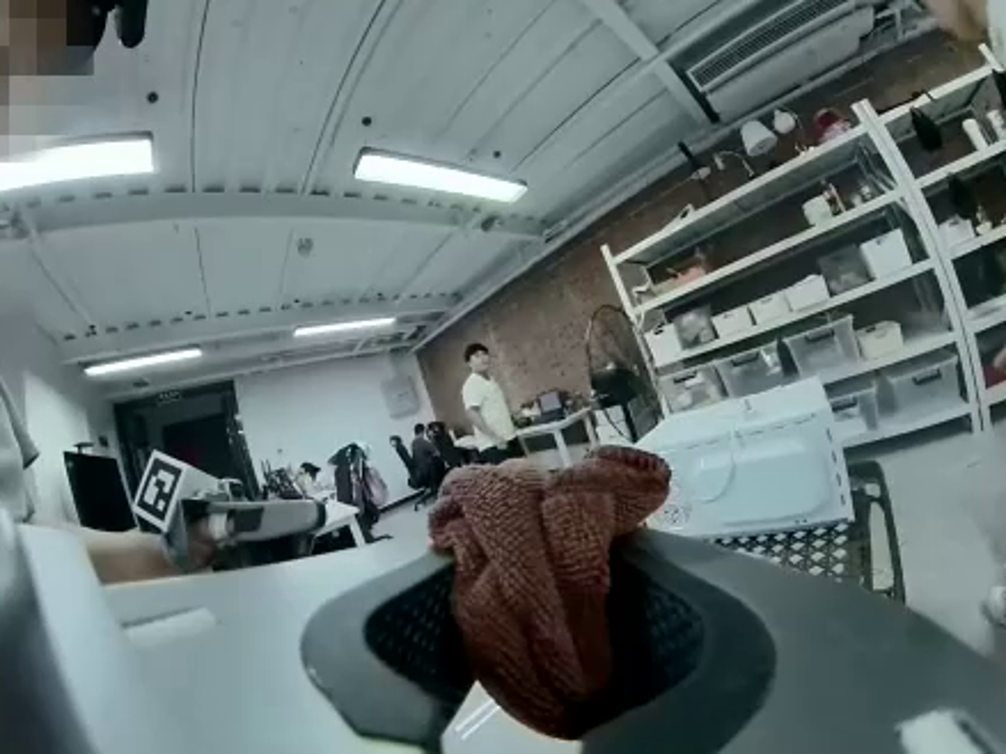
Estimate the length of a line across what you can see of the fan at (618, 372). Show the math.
Real size: about 29.9 cm
Endpoints: (591, 383), (642, 364)
Size in the image = sqrt((642 - 591)^2 + (383 - 364)^2) = 54 px
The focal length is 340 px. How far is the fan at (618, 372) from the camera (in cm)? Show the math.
Distance from the camera = focal length * real size / size in the image = 340 * 29.9 / 54 = 188.3 cm
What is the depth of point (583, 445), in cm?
356.0
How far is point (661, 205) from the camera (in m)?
2.816
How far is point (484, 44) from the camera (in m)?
1.416
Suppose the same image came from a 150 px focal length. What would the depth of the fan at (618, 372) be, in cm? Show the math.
Distance from the camera = focal length * real size / size in the image = 150 * 29.9 / 54 = 83.1 cm
